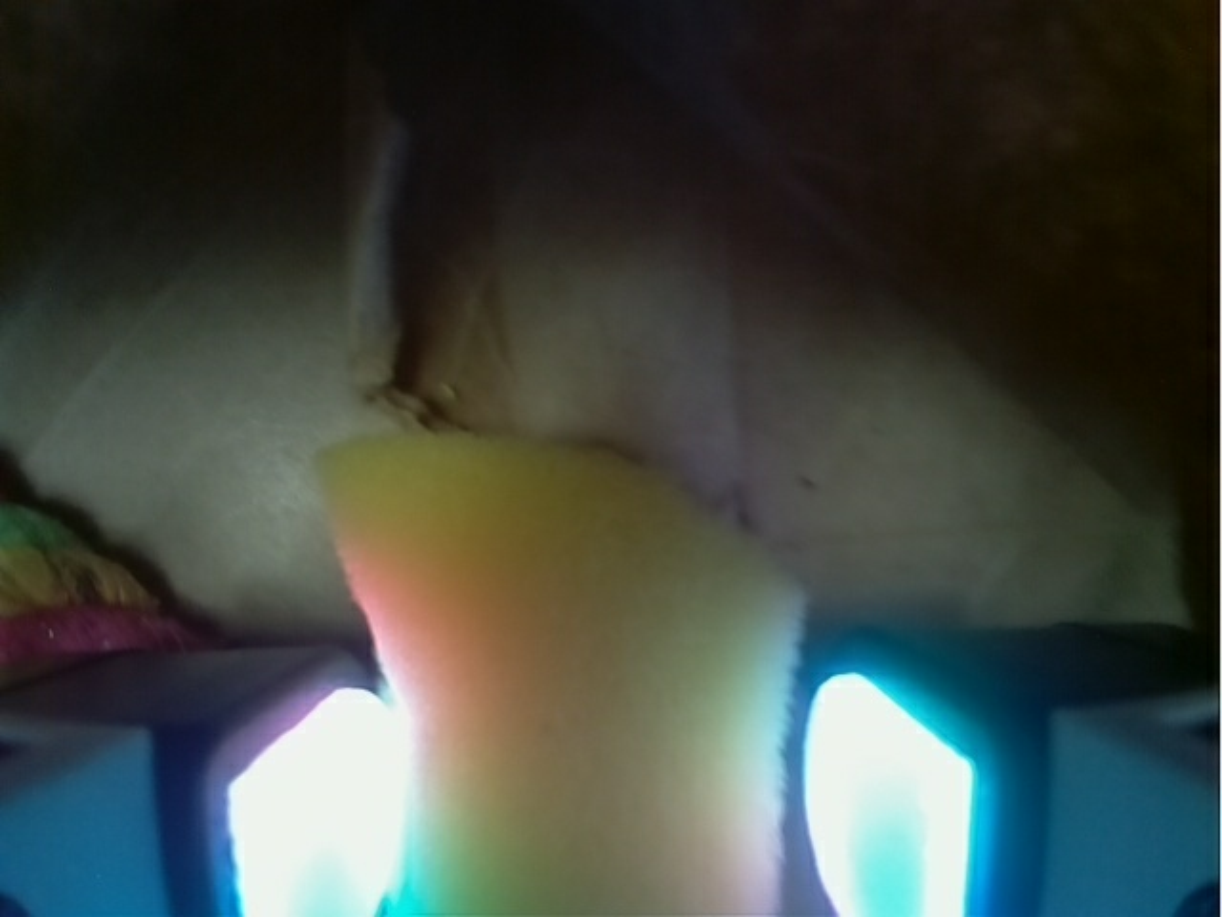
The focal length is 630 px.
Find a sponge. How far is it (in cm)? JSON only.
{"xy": [573, 631], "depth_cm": 7.9}
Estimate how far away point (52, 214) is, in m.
0.071
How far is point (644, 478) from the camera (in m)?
0.079
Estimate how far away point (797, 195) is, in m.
0.077
